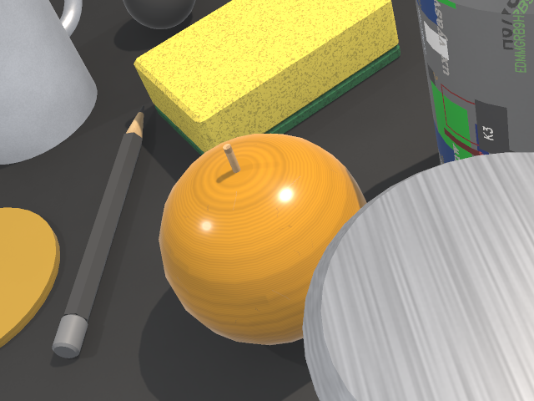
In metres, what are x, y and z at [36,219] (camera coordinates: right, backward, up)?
(-0.107, -0.342, -0.009)

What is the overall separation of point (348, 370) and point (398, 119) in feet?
0.753

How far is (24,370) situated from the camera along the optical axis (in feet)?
0.943

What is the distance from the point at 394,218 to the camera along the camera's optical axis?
0.127 metres

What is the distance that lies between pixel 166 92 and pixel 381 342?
24.0 cm

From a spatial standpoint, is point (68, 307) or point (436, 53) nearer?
point (436, 53)

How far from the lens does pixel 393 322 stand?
113 millimetres

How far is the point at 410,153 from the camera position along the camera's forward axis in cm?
31.0

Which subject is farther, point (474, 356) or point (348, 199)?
point (348, 199)

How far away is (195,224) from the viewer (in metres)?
0.226

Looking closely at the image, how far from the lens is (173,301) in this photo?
0.954 feet

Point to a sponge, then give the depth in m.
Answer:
[265, 65], 0.323 m

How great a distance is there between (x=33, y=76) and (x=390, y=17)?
0.569 feet

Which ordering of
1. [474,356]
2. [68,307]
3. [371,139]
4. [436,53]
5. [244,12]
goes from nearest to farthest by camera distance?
[474,356] < [436,53] < [68,307] < [371,139] < [244,12]

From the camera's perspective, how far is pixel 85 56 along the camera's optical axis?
1.440ft

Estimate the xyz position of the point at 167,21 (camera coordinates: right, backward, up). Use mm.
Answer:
(-56, -416, 101)

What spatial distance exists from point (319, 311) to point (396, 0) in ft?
0.996

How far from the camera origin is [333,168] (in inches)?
9.31
